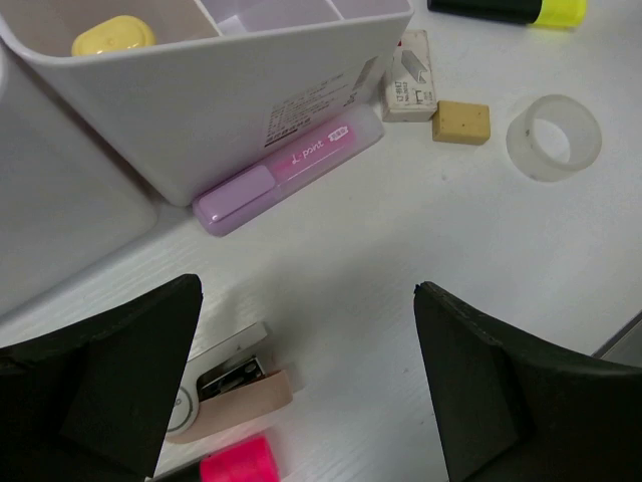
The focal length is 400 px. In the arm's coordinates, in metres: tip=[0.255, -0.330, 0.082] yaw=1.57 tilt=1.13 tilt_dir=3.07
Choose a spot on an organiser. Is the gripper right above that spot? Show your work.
Organiser: pixel (239, 75)
Where the gripper would land: (291, 305)
Gap right in the picture ≈ -0.027 m
Gap up in the picture ≈ 0.070 m
Picture right, in the arm's axes = (cos(yaw), sin(yaw)) = (cos(1.57), sin(1.57)) = (0.001, 1.000)
Picture up, in the arm's axes = (-sin(yaw), cos(yaw)) = (-1.000, 0.001)
Move = gap right * picture right + gap up * picture up = -0.027 * (0.001, 1.000) + 0.070 * (-1.000, 0.001) = (-0.070, -0.027) m
Goal = tip + move = (0.255, -0.330) + (-0.070, -0.027) = (0.185, -0.357) m
Length of the move = sqrt((-0.070)^2 + (-0.027)^2) = 0.075 m
Lined up (within 0.02 m)? 0.075 >= 0.02, so no
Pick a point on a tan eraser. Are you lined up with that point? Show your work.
Tan eraser: pixel (459, 123)
Where the gripper would land: (291, 305)
Gap right in the picture ≈ 0.097 m
Gap up in the picture ≈ 0.109 m
Picture right, in the arm's axes = (cos(yaw), sin(yaw)) = (cos(1.57), sin(1.57)) = (0.001, 1.000)
Picture up, in the arm's axes = (-sin(yaw), cos(yaw)) = (-1.000, 0.001)
Move = gap right * picture right + gap up * picture up = 0.097 * (0.001, 1.000) + 0.109 * (-1.000, 0.001) = (-0.109, 0.097) m
Goal = tip + move = (0.255, -0.330) + (-0.109, 0.097) = (0.146, -0.233) m
Length of the move = sqrt((-0.109)^2 + 0.097^2) = 0.146 m
Lined up (within 0.02 m)? 0.146 >= 0.02, so no
